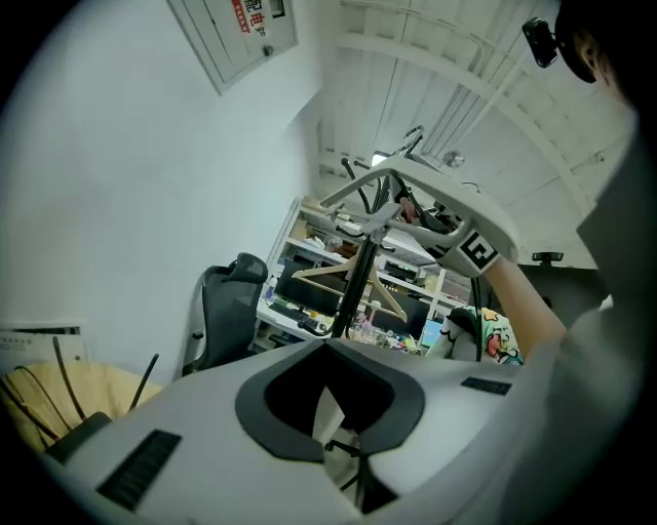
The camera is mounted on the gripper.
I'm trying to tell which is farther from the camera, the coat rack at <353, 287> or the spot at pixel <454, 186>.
the coat rack at <353, 287>
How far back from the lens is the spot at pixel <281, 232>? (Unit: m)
1.78m
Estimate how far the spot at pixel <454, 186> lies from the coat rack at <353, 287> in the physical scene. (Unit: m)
0.36m
